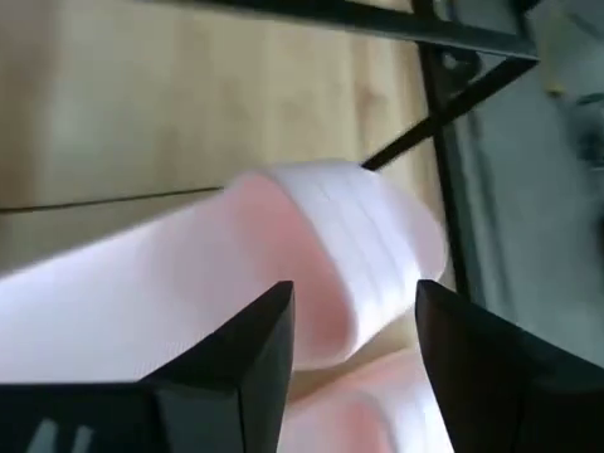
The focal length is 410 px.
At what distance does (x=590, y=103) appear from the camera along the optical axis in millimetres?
2881

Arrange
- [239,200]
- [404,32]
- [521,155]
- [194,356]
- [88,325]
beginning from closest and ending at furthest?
1. [194,356]
2. [404,32]
3. [88,325]
4. [239,200]
5. [521,155]

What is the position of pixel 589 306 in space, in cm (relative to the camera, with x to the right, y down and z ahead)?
(157.1, 43.7, 213.1)

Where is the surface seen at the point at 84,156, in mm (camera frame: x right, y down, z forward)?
(-125, -40, 242)

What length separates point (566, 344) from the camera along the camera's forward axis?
1.94 meters

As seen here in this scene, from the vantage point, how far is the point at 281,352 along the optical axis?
0.276 ft

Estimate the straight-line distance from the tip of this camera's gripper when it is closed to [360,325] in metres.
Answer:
0.09

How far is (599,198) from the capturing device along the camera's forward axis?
2550 millimetres

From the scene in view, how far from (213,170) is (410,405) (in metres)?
0.19

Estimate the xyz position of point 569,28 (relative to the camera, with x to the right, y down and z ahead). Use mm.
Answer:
(2147, -1593, 3141)

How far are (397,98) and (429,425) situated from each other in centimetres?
30.3

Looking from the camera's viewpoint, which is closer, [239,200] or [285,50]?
[239,200]

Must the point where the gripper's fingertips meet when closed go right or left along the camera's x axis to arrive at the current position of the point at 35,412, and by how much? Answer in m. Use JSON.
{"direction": "left", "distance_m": 0.040}

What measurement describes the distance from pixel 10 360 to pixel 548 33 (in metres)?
3.67

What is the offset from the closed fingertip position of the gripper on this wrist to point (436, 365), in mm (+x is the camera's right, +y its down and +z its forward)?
(14, 12, -19)

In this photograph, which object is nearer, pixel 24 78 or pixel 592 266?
pixel 24 78

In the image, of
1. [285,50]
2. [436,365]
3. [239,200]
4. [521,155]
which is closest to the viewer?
[436,365]

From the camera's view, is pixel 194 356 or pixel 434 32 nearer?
pixel 194 356

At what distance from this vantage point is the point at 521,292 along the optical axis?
1876 mm

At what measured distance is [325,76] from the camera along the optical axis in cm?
36.2

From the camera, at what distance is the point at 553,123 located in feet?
8.29

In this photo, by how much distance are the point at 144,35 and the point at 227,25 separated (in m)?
0.07

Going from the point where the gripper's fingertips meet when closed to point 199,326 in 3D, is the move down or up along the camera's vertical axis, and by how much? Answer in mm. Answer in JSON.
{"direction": "down", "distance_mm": 22}

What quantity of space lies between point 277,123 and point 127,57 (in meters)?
0.11

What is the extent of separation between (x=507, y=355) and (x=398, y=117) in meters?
0.36

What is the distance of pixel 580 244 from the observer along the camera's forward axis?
2262 millimetres

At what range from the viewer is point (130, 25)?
284 millimetres
